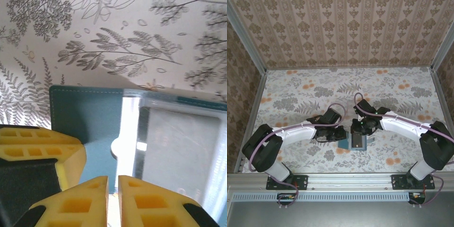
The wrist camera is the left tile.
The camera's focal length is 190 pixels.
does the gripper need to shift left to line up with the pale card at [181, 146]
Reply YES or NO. NO
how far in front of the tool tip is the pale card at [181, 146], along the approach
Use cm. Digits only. 4.2
